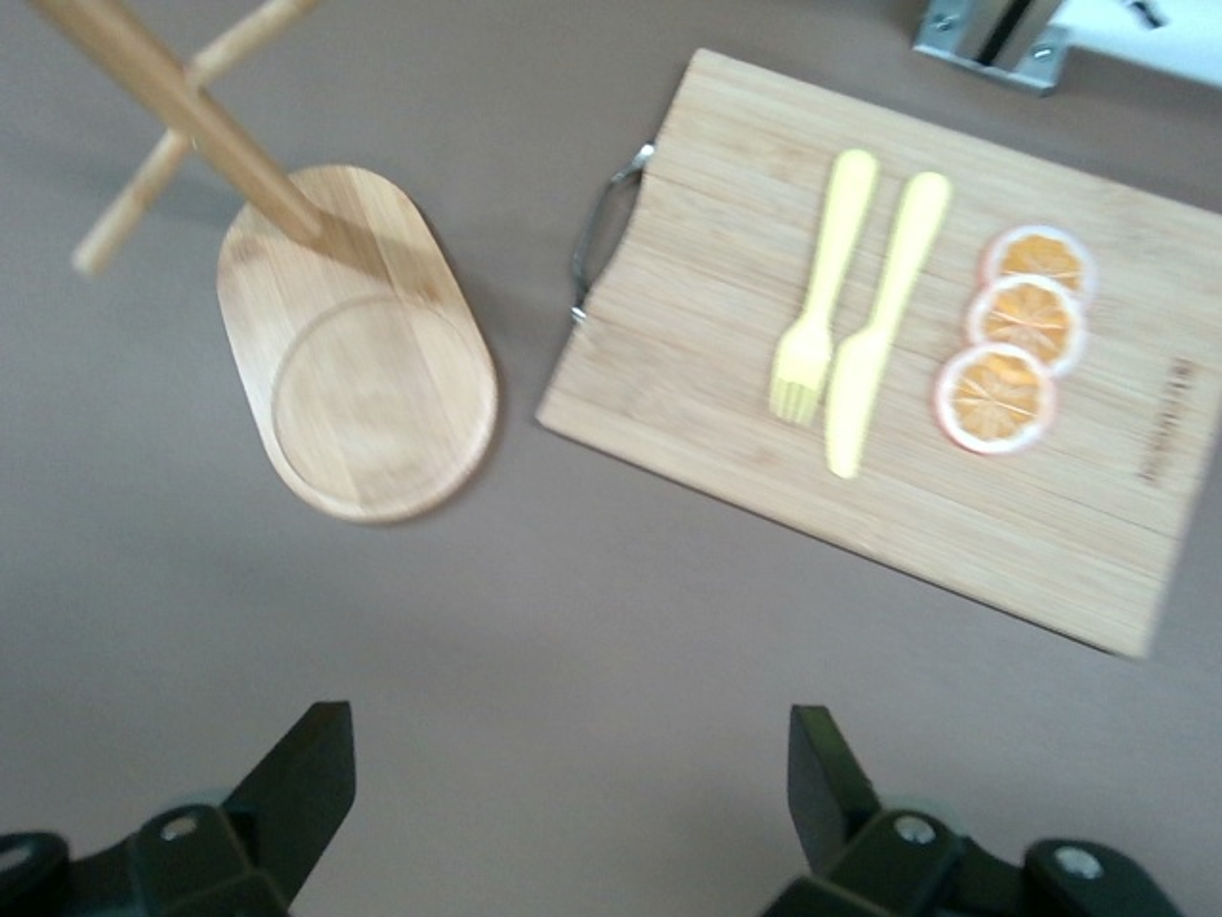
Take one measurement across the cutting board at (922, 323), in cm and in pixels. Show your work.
Real span ≈ 23.7 cm
Edge pixels: (838, 542), (992, 145)
Span in the image = sqrt((992 - 838)^2 + (542 - 145)^2) = 426 px
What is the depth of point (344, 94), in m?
0.456
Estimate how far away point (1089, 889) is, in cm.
9.1
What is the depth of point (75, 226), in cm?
45.6
